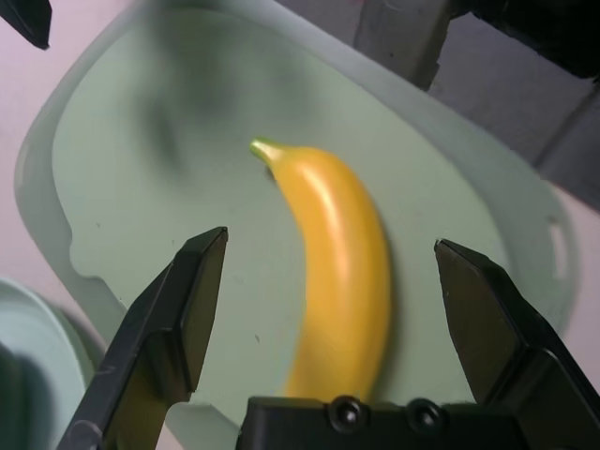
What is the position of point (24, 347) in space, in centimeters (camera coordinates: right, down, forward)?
(-17.3, 7.6, 23.1)

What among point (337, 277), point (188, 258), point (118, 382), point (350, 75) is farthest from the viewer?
point (350, 75)

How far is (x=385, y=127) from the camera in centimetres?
20.6

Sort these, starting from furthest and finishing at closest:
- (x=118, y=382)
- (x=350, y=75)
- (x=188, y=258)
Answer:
(x=350, y=75), (x=188, y=258), (x=118, y=382)

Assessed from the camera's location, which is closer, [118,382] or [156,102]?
[118,382]

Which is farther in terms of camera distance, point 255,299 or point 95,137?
point 95,137

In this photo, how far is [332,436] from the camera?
58 mm

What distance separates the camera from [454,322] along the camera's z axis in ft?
0.357

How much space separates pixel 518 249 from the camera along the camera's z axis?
16.8cm

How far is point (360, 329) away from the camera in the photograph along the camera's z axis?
0.502 ft

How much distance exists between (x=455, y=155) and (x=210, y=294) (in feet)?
0.482

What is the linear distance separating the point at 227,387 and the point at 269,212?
97 mm

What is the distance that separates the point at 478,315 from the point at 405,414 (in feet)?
0.150

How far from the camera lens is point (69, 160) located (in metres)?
0.266

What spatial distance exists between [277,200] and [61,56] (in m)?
0.236

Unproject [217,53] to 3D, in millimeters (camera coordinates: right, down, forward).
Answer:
(-57, -120, 256)

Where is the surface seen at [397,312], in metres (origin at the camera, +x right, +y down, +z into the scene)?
(0.047, 0.042, 0.180)

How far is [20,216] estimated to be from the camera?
266mm

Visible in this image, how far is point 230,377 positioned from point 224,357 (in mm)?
11

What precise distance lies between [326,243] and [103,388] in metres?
0.115

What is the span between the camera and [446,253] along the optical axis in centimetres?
11.6

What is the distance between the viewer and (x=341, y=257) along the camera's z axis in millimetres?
163

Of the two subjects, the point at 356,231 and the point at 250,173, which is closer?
the point at 356,231
